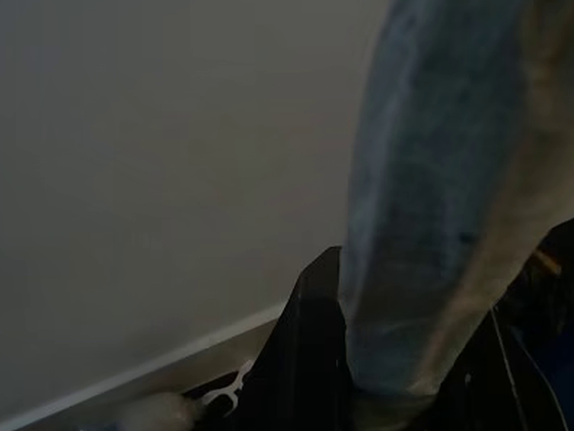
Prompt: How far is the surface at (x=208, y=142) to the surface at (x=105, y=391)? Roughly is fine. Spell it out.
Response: twelve inches

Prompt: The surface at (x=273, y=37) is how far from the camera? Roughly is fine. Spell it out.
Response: fifteen inches

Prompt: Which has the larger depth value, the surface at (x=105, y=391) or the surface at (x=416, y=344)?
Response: the surface at (x=105, y=391)

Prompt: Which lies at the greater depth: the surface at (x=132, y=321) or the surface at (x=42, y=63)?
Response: the surface at (x=132, y=321)

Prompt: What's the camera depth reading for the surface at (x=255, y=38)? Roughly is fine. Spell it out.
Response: fifteen inches

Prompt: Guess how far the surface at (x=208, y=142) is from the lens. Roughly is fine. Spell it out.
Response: seventeen inches

